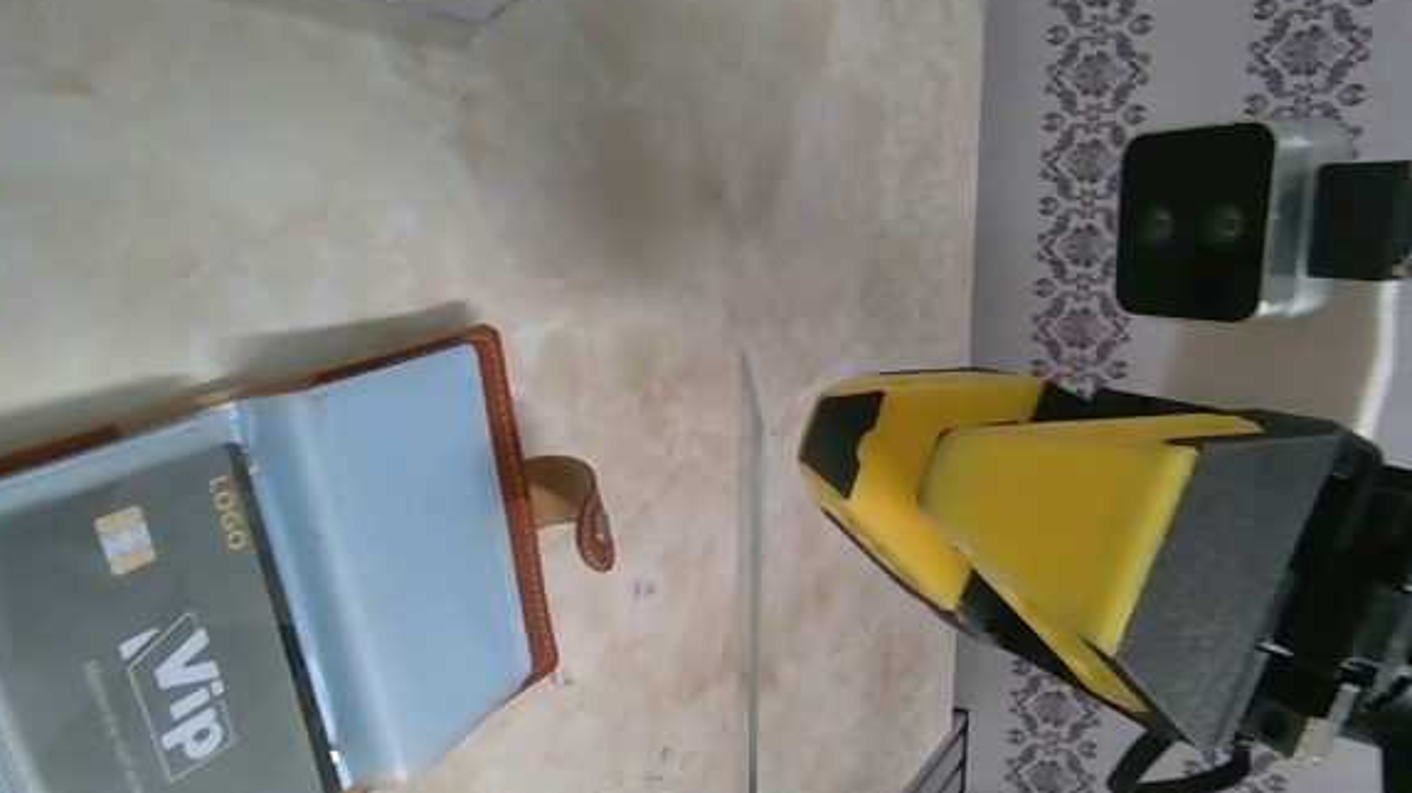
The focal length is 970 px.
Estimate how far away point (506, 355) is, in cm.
27.5
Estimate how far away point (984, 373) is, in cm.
23.5
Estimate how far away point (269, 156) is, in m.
0.204
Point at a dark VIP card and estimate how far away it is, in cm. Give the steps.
Pixel: (129, 607)
Edges: (24, 748), (299, 660)
Apparent span = √((299 − 24)² + (748 − 660)²) = 289 px
Real span ≈ 5.2 cm
Depth = focal length × real span ÷ apparent span = 970 × 5.2 ÷ 289 = 17.5 cm
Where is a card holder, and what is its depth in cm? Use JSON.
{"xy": [353, 442], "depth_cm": 21.6}
